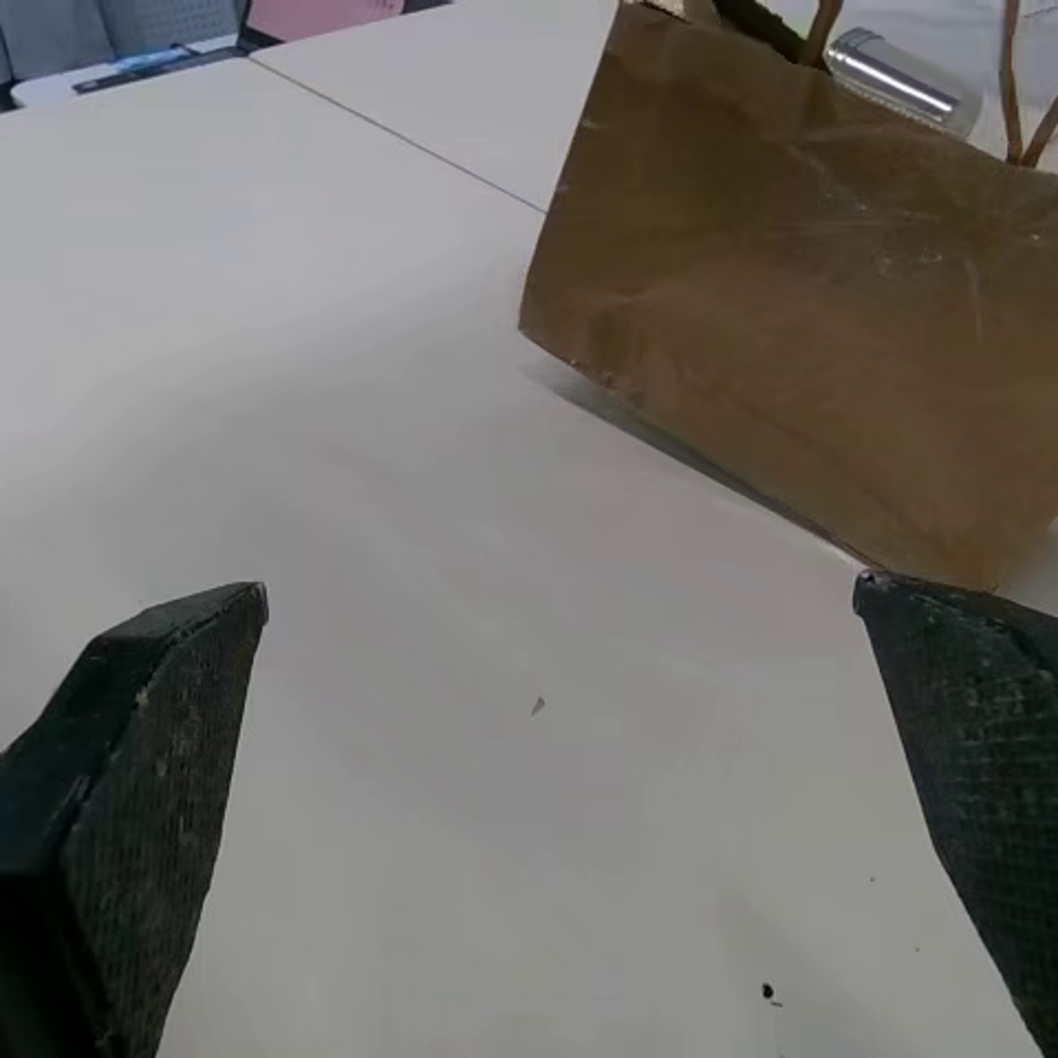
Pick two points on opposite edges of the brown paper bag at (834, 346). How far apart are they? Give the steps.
Actual size ≈ 12.6 cm
Edge pixels: (768, 497), (930, 128)
Size in pixels = √((930 - 768)² + (497 - 128)²) = 403 px
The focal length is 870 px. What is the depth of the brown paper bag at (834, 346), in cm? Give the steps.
Depth = focal length · actual size / size in pixels = 870 · 12.6 / 403 = 27.2 cm
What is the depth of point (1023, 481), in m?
0.260
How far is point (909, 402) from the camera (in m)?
0.274
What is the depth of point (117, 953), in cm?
6.4
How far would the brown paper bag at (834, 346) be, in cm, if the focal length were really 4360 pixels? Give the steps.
Depth = focal length · actual size / size in pixels = 4360 · 12.6 / 403 = 136.3 cm
